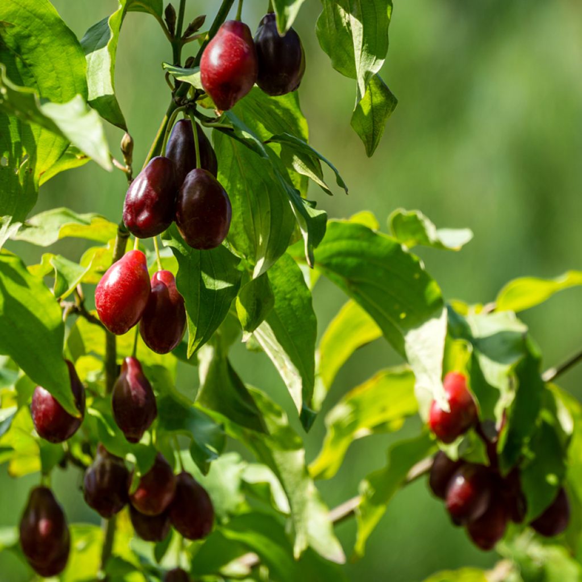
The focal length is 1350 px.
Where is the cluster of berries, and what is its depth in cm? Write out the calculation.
Pixel: (481, 482)
Edge pixels: (434, 402), (548, 536)
Apparent size = sqrt((548 - 434)^2 + (536 - 402)^2) = 176 px
Physical size ≈ 5.1 cm
Distance from the camera = focal length * physical size / apparent size = 1350 * 5.1 / 176 = 39.1 cm
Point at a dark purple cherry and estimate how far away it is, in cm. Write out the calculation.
Pixel: (44, 533)
Edge pixels: (40, 486), (49, 575)
Apparent size = sqrt((49 - 40)^2 + (575 - 486)^2) = 89 px
Physical size ≈ 2.3 cm
Distance from the camera = focal length * physical size / apparent size = 1350 * 2.3 / 89 = 34.9 cm
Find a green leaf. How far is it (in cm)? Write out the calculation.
Pixel: (390, 295)
Edge pixels: (334, 220), (442, 396)
Apparent size = sqrt((442 - 334)^2 + (396 - 220)^2) = 206 px
Physical size ≈ 5.4 cm
Distance from the camera = focal length * physical size / apparent size = 1350 * 5.4 / 206 = 35.4 cm
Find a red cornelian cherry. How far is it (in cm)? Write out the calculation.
Pixel: (229, 65)
Edge pixels: (221, 110), (237, 20)
Apparent size = sqrt((237 - 221)^2 + (110 - 20)^2) = 91 px
Physical size ≈ 1.8 cm
Distance from the camera = focal length * physical size / apparent size = 1350 * 1.8 / 91 = 26.7 cm
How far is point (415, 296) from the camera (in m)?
0.345
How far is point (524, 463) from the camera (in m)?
0.395
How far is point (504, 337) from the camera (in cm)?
36.3
